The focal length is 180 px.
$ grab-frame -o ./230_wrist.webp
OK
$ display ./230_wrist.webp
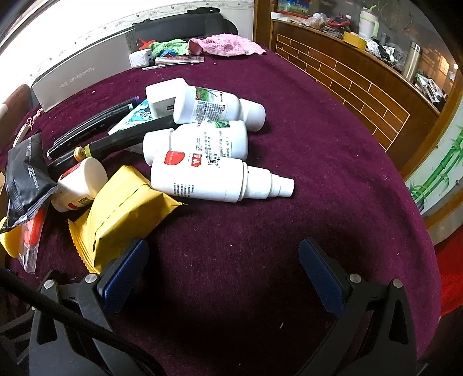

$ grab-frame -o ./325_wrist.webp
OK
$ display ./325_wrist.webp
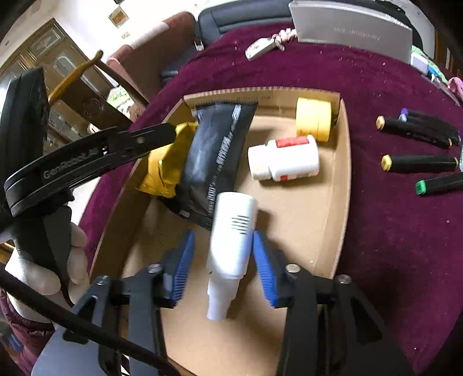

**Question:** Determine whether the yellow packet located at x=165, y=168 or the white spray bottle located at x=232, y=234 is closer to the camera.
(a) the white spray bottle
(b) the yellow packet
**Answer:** a

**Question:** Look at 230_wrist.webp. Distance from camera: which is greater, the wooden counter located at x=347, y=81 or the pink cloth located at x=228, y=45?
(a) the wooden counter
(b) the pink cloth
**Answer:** a

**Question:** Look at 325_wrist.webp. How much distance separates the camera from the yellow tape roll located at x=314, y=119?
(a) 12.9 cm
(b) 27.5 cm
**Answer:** a

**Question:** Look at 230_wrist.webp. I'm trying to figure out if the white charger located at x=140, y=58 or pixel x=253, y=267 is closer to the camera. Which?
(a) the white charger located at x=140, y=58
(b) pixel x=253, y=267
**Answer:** b

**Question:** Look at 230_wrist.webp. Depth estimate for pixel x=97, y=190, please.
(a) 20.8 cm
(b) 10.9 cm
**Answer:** b

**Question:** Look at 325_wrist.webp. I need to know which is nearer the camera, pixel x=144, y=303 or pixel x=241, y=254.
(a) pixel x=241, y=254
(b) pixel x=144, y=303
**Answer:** b

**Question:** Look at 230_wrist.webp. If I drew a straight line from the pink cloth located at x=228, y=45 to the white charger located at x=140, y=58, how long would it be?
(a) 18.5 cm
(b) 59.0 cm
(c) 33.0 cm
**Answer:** a

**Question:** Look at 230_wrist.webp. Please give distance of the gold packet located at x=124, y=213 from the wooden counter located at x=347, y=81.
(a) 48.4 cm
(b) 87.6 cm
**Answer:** b

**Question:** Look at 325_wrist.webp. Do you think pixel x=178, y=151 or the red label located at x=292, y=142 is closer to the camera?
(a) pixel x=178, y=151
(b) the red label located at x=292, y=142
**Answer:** b

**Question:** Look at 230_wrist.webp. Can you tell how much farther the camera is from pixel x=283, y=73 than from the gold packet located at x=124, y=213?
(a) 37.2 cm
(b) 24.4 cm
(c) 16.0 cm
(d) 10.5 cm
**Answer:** c

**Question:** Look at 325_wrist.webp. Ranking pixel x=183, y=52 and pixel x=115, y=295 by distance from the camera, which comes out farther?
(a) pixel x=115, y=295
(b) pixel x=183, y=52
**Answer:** b

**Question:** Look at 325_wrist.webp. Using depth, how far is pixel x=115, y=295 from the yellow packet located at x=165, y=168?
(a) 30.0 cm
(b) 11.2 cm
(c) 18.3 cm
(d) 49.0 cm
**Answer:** b

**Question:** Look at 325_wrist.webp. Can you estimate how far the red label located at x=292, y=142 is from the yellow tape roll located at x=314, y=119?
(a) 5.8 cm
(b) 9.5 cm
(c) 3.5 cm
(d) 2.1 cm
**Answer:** c

